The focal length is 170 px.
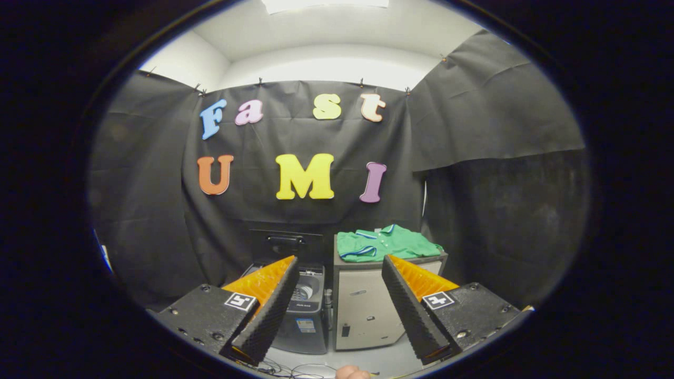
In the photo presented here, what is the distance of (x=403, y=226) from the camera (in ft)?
3.564

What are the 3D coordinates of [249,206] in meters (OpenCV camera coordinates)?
(-0.606, 0.114, 0.992)

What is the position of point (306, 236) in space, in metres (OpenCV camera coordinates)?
(-0.155, 0.226, 0.715)

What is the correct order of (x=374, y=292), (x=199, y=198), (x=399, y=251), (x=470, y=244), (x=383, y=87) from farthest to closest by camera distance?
(x=383, y=87) > (x=199, y=198) > (x=470, y=244) > (x=399, y=251) > (x=374, y=292)

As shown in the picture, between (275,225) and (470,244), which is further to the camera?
(275,225)

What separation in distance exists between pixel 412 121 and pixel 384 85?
43.0cm

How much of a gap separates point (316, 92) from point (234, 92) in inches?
28.03

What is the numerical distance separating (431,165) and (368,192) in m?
0.445

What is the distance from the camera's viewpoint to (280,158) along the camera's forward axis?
3.255 ft

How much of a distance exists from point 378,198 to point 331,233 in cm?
40.1

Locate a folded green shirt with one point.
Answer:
(387,243)

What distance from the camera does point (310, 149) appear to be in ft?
3.329

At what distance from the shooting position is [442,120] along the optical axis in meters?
0.767

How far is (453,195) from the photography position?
2.558ft

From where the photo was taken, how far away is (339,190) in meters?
1.049

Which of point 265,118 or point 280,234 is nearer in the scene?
point 280,234

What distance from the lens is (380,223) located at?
1095 millimetres

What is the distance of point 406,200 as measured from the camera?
107.7 cm

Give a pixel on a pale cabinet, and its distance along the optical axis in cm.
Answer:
(363,310), 43.9 cm

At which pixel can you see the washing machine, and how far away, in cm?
(305, 316), 42.9 cm
